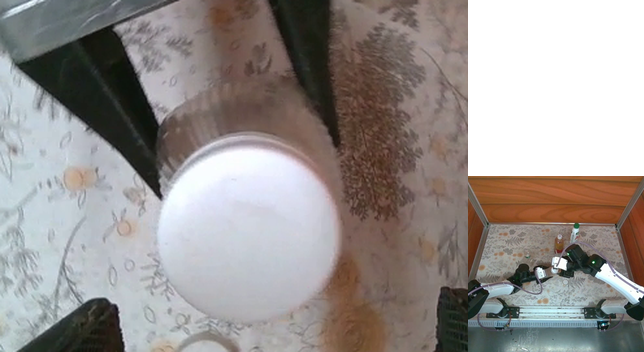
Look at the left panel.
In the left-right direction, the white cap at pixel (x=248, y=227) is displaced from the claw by 0.006 m left.
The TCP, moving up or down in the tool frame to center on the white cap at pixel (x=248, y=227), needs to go 0.010 m up.
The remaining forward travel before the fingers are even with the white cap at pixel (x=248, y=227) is 0.014 m.
